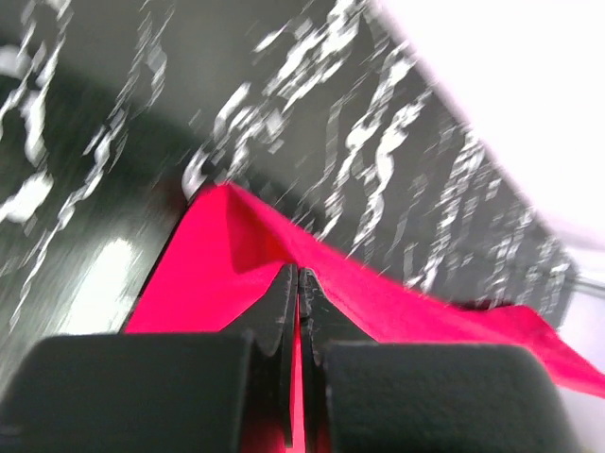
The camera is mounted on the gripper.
Less than 7.6 inches from the camera: is that where the spot at pixel (371, 150) is?
No.
Estimate depth: the spot at pixel (146, 142). Answer in inches.
I'd estimate 8.5 inches.
What is the distance between the camera and the spot at pixel (47, 335) (inches)?
Maybe 8.1 inches.
